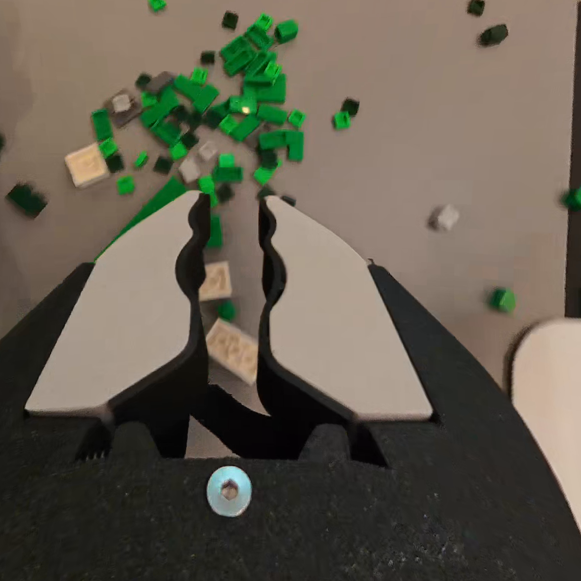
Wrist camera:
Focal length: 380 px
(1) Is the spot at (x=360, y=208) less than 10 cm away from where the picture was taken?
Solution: no
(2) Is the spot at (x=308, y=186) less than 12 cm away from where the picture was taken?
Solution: no
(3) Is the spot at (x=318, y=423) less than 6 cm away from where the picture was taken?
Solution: no
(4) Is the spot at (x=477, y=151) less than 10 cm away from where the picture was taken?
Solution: no
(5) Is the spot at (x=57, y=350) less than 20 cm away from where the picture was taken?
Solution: yes
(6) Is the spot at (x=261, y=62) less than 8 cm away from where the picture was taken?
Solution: no
